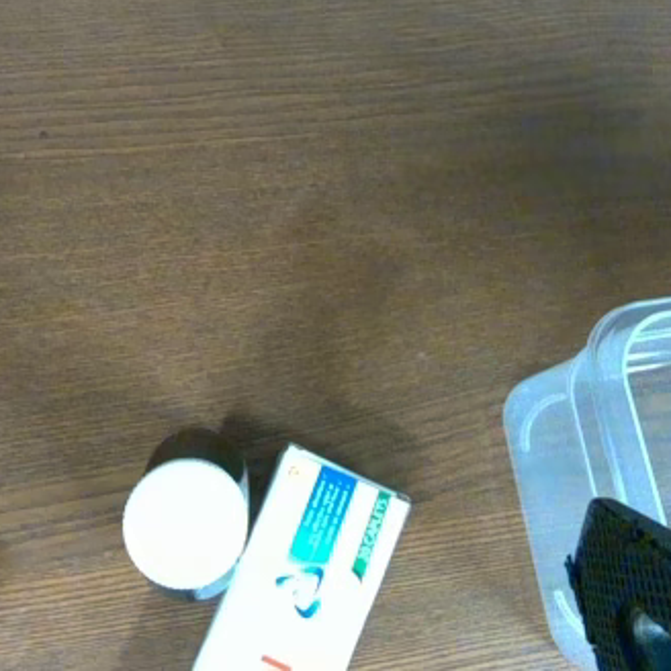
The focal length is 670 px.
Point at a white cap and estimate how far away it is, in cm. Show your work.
Position in the image: (185, 510)
Edge pixels: (185, 459), (185, 588)
Size in pixels = 588 − 459 = 129 px
Real size ≈ 3.0 cm
Depth = focal length × real size / size in pixels = 670 × 3.0 / 129 = 15.6 cm
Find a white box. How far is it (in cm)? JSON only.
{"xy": [311, 567], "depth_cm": 23.3}
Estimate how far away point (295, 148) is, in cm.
31.2
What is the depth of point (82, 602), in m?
0.25
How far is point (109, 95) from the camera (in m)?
0.32
